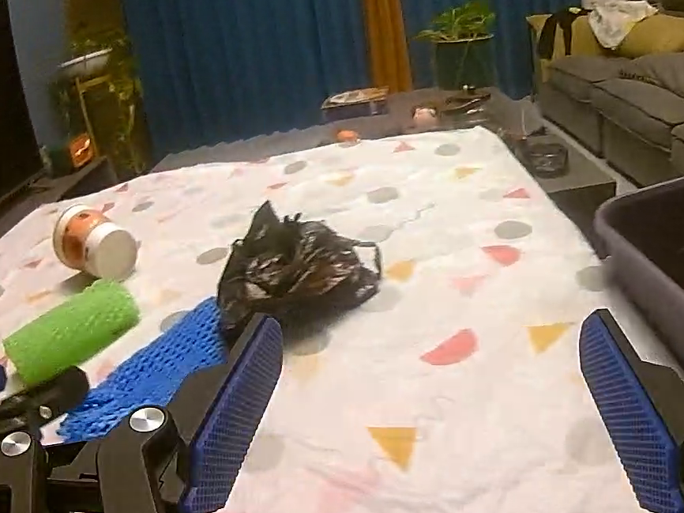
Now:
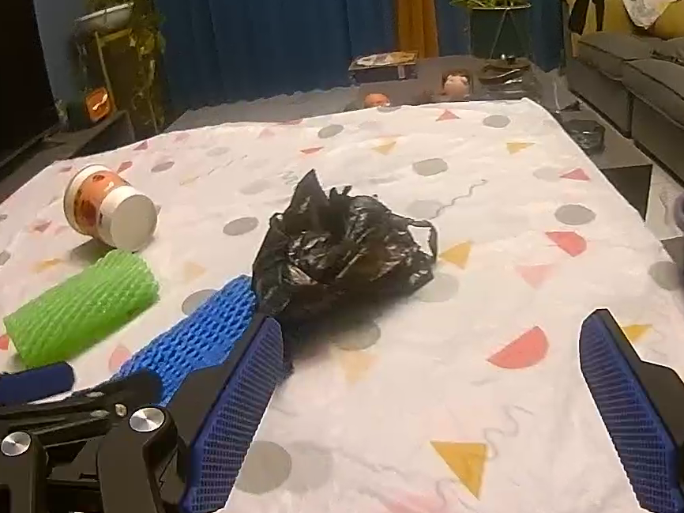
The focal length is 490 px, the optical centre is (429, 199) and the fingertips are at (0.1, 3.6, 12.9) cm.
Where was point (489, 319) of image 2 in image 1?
[425, 324]
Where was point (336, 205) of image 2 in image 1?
[288, 231]
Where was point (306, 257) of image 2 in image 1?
[261, 275]
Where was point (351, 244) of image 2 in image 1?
[300, 263]
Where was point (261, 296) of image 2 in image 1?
[223, 310]
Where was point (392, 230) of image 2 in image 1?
[339, 250]
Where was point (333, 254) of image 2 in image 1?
[285, 272]
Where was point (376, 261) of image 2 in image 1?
[324, 277]
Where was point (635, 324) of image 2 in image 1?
[558, 323]
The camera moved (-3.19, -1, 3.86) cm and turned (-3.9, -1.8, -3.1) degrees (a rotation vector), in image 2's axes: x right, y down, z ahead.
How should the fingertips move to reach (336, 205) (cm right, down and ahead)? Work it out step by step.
Same point in image 1: (288, 231)
Lens distortion: too large to triangulate
Depth by eye ≈ 30.1 cm
Right of the camera = (x - centre x) * depth / focal length = (336 - 429) * 30.1 / 490 = -5.7 cm
Down from the camera = (y - centre y) * depth / focal length = (205 - 199) * 30.1 / 490 = 0.4 cm
From the fingertips = (right, down, depth) - fingertips = (-5.7, 0.4, 30.1) - (0.1, 3.6, 12.9) = (-5.8, -3.2, 17.2) cm
If I closed now, would that point be between the fingertips? no
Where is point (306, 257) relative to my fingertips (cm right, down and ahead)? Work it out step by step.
Same point in image 1: (261, 275)
Lens distortion: too large to triangulate
Depth by eye ≈ 26.7 cm
Right of the camera ≈ -6.9 cm
Down from the camera ≈ 3.2 cm
From the fingertips = (right, down, depth) - fingertips = (-6.9, 3.2, 26.7) - (0.1, 3.6, 12.9) = (-7.0, -0.4, 13.8) cm
If I closed now, would that point be between the fingertips? no
